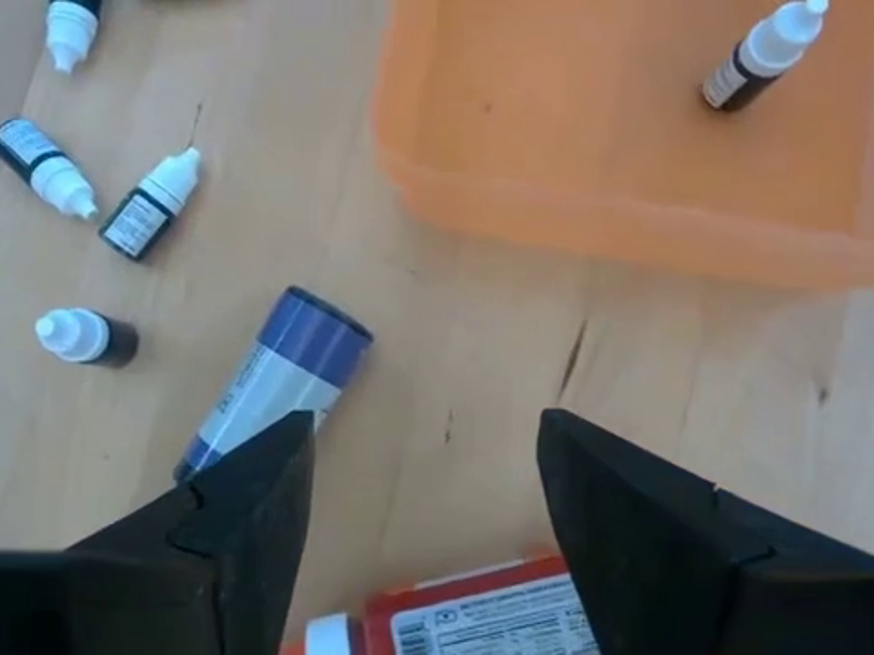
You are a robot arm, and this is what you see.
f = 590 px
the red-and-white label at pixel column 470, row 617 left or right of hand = Right
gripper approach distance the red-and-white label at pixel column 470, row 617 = 4 cm
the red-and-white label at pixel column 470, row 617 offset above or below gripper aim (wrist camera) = Down 8 cm
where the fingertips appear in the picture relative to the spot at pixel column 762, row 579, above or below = Above
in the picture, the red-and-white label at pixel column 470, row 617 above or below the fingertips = Below
